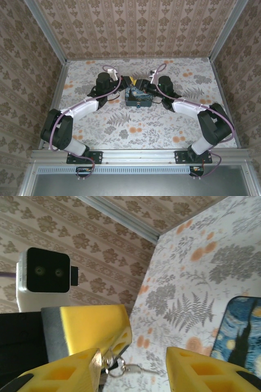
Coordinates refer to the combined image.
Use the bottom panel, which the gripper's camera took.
Relative to the jaws, the side-to-side position of the tiny silvery padlock @ (106, 360) is 1.9 centimetres to the left.
Along where the gripper points, the separation between its tips and the tiny silvery padlock @ (106, 360) is 1.4 centimetres.
The gripper, to aim squarely at the tiny silvery padlock @ (106, 360), must move in the image down.
